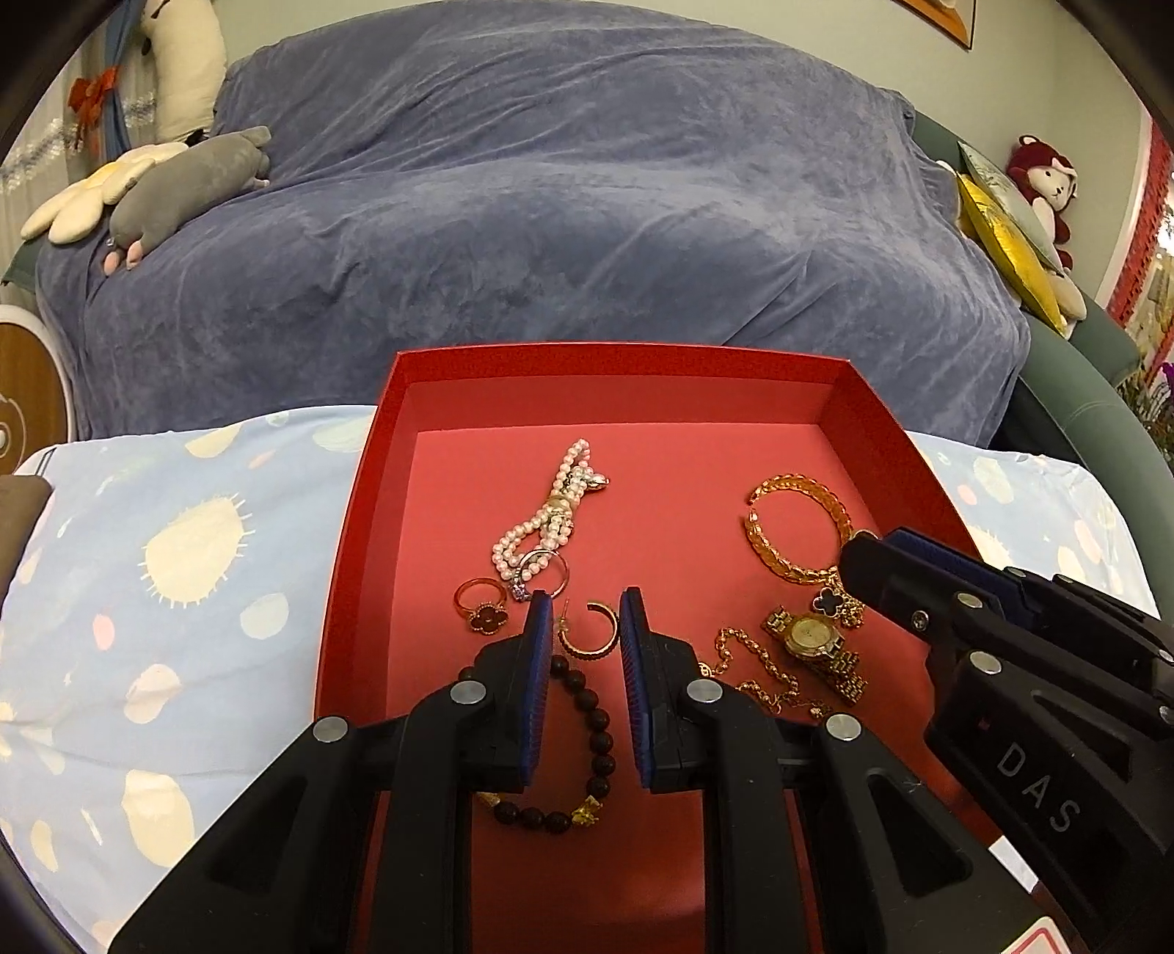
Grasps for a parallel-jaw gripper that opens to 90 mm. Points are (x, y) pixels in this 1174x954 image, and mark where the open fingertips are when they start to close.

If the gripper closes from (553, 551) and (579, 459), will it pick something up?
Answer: No

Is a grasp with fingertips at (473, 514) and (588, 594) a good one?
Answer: Yes

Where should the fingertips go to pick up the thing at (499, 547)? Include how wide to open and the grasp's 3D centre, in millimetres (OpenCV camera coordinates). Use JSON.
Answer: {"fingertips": [[518, 476], [619, 529]], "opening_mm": 51, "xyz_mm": [-10, 4, 195]}

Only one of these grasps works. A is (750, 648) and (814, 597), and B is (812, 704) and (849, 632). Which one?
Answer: B

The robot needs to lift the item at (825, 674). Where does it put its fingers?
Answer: [[785, 688], [842, 626]]

